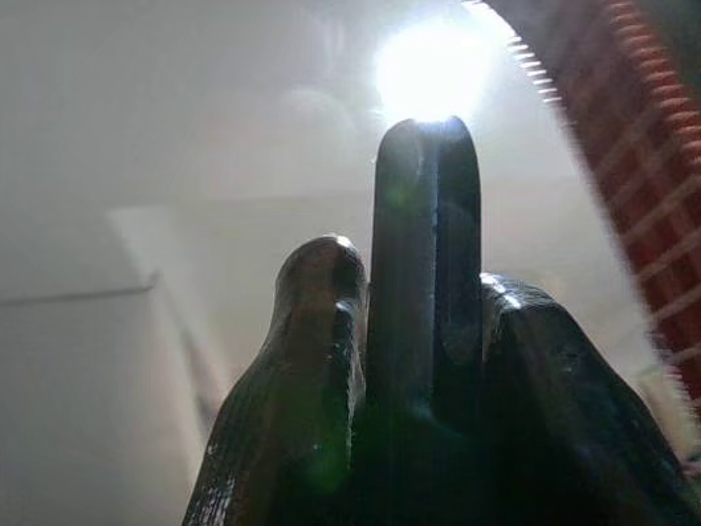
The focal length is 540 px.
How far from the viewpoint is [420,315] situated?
0.079m

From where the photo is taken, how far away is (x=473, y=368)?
76 mm

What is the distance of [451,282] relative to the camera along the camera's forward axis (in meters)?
0.081

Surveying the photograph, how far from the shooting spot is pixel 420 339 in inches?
3.02

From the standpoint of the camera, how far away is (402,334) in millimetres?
77

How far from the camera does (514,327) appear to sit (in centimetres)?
7.0

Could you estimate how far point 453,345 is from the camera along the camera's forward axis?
0.077 meters

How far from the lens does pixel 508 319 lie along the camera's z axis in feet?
0.235

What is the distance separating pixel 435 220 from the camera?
0.282 ft
